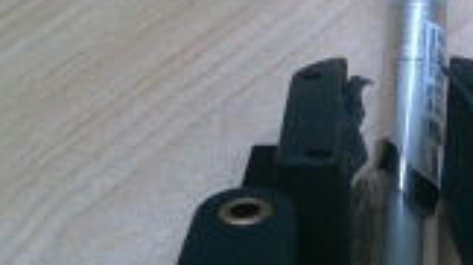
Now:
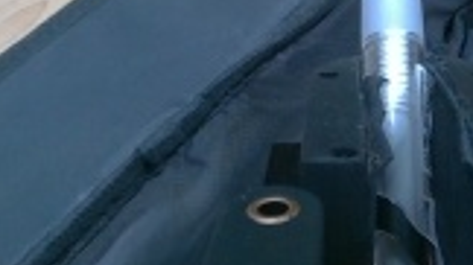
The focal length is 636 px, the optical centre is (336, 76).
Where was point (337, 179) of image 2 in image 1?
on the gripper
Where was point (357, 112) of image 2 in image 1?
on the gripper
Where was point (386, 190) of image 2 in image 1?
moved
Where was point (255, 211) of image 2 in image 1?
on the gripper
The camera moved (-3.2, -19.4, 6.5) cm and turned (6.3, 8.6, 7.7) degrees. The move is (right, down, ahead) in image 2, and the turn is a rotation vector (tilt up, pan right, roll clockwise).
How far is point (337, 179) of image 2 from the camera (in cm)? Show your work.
Same point in image 1: it moves with the camera, so can't triangulate
Estimated depth ≈ 7.8 cm
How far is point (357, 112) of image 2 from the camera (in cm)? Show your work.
Same point in image 1: it moves with the camera, so can't triangulate
Estimated depth ≈ 9.1 cm
